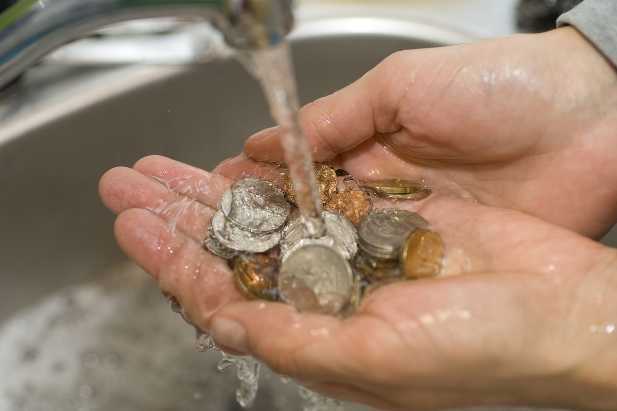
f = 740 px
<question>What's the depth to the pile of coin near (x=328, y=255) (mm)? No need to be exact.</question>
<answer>224 mm</answer>
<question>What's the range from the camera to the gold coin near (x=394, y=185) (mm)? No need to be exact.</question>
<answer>252 mm</answer>
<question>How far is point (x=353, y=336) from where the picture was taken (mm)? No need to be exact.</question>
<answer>193 mm</answer>
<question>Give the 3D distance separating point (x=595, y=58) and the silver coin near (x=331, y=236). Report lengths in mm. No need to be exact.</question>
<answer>104 mm</answer>
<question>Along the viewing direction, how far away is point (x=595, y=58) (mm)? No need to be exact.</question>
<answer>243 mm</answer>
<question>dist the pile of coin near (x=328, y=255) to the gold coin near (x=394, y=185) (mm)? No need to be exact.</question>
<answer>42 mm</answer>
